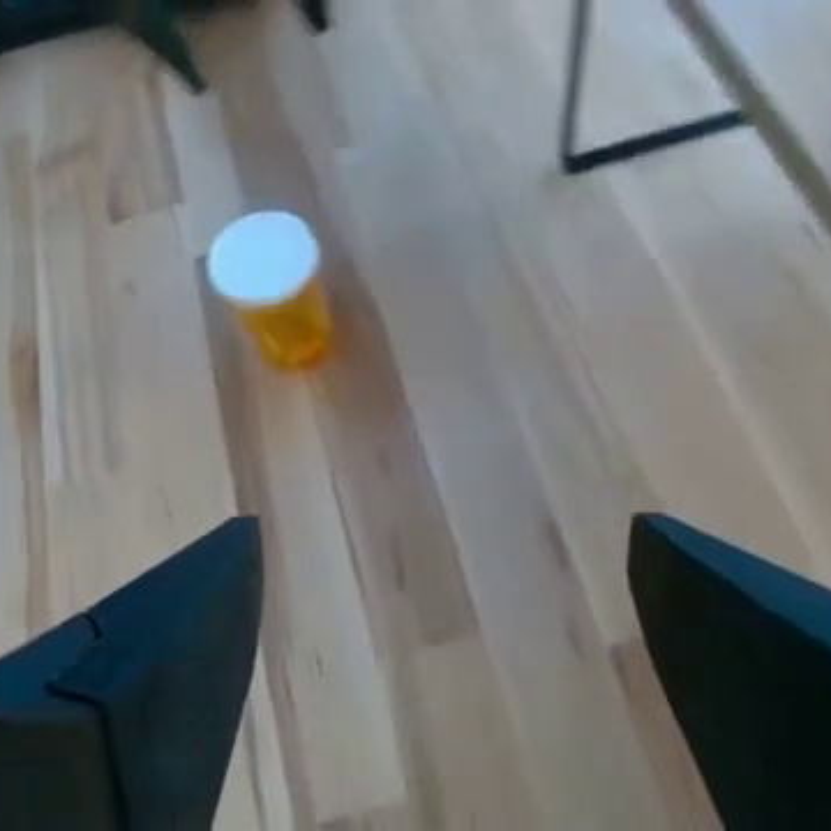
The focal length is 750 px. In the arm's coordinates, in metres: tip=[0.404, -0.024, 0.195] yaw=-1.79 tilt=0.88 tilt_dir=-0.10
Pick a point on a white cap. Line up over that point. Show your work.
White cap: at (266, 250)
Spot straight below the gripper: (488, 721)
Error right in the picture ≈ -0.079 m
Error up in the picture ≈ 0.176 m
Picture right, in the arm's axes = (cos(yaw), sin(yaw)) = (cos(-1.79), sin(-1.79)) = (-0.217, -0.976)
Picture up, in the arm's axes = (-sin(yaw), cos(yaw)) = (0.976, -0.217)
Move = error right × picture right + error up × picture up = -0.079 × (-0.217, -0.976) + 0.176 × (0.976, -0.217) = (0.189, 0.039) m
Target = tip + move = (0.404, -0.024) + (0.189, 0.039) = (0.593, 0.015) m
Length of the move = √(0.189² + 0.039²) = 0.193 m
Lined up before moving (within 0.02 m)? 0.193 ≥ 0.02, so no
